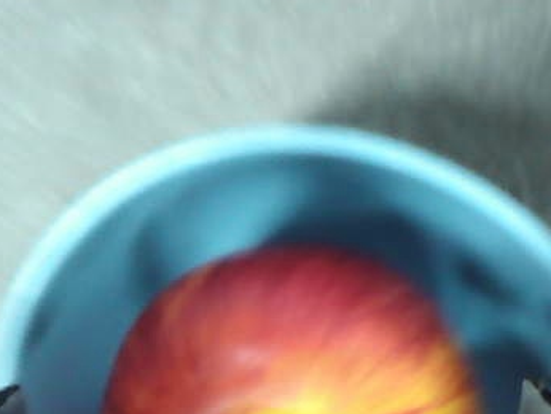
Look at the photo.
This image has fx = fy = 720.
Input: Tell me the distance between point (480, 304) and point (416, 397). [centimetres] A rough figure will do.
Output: The straight-line distance between point (480, 304) and point (416, 397) is 5 centimetres.
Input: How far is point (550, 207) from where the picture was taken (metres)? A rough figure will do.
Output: The camera is separated from point (550, 207) by 0.17 metres.
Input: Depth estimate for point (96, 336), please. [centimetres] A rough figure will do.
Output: The estimated depth of point (96, 336) from the camera is 16 centimetres.
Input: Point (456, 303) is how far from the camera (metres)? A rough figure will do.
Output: The z-distance from the camera to point (456, 303) is 0.16 metres.
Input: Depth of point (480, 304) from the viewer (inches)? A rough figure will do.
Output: From the lens, point (480, 304) is about 6 inches away.
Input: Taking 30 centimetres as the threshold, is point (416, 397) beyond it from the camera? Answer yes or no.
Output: No
